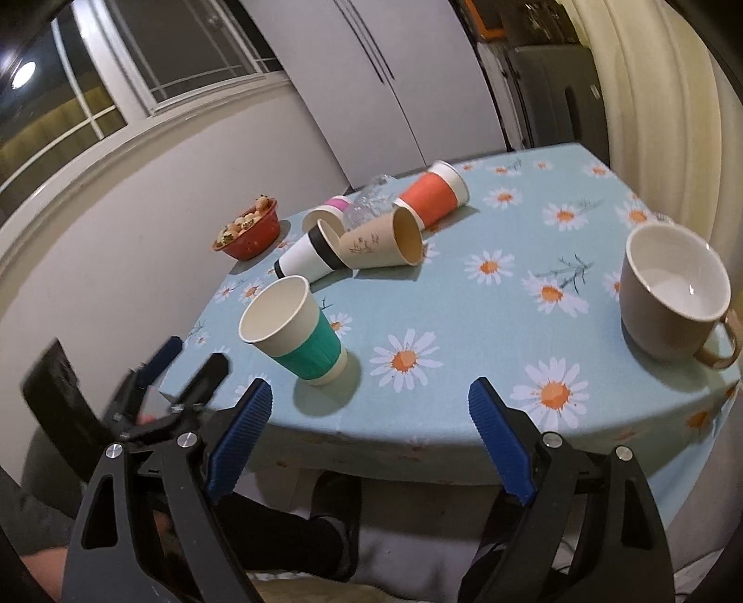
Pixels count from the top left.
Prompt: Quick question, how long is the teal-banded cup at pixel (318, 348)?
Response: 4.1 in

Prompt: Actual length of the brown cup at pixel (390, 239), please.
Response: 4.0 in

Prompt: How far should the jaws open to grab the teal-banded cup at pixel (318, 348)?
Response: 2.4 in

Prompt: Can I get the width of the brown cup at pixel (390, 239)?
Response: 2.3 in

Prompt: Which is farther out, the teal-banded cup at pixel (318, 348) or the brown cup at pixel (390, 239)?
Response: the brown cup

